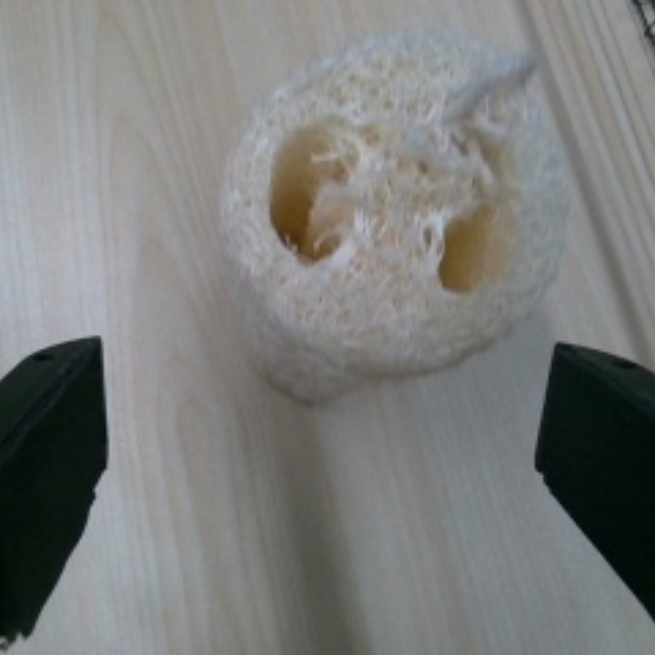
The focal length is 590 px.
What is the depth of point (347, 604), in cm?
16.5
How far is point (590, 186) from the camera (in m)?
0.188
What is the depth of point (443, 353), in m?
0.102
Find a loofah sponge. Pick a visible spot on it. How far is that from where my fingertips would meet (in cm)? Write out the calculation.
Where the fingertips would meet: pixel (310, 372), depth ≈ 11.2 cm
Loofah sponge: pixel (394, 197), depth ≈ 10.1 cm
Ahead = object depth - fingertip depth = 10.1 - 11.2 = -1.1 cm
Right of the fingertips ≈ 1.3 cm
Down from the fingertips ≈ -3.1 cm
Total distance = √(ahead² + right² + down²) = √((-1.1)² + 1.3² + (-3.1)²) = 3.5 cm
